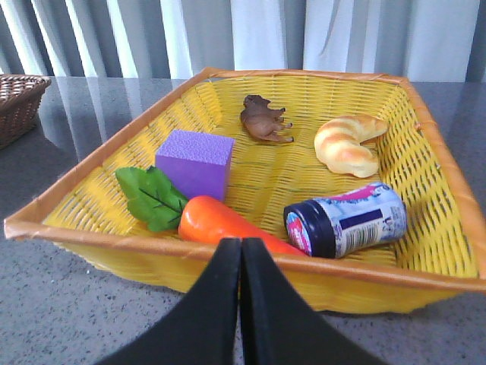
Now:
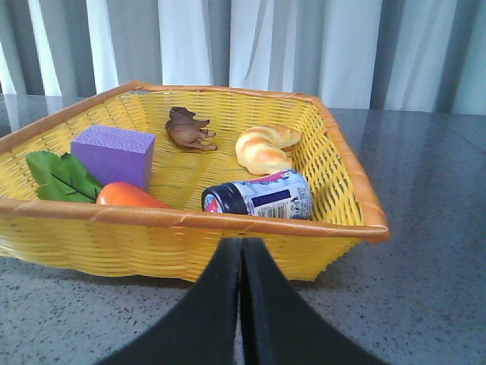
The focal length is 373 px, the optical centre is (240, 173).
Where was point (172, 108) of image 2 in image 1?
[247, 96]
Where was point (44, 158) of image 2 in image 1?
[132, 174]
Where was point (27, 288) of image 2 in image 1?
[123, 298]
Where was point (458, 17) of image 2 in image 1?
out of view
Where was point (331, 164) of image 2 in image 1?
[428, 173]
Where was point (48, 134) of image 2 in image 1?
[133, 141]
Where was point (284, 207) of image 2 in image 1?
[375, 228]
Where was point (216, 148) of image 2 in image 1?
[292, 140]
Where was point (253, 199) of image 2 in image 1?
[341, 221]
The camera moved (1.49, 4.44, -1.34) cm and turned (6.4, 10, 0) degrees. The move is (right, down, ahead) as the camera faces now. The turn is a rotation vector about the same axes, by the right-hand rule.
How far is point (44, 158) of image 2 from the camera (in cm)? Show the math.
Same point in image 1: (132, 174)
Lens distortion: small
With the camera's turn undone = (132, 174) rotated by (-6.4, -10, 0) degrees = (56, 218)
Shift in y = 218 - 158 = 60 px
Pixels from centre = 218 - 173 = 45 px
Depth = (focal length · move down - pixels from centre · move ahead) / shift = (373 · 4.44 - 45 · (-1.34)) / 60 = (1656.12 - (-60.3)) / 60 = 1716.42 / 60 = 28.6 cm
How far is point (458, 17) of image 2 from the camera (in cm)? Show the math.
Same point in image 1: out of view, so can't triangulate
Depth ≈ 65.6 cm
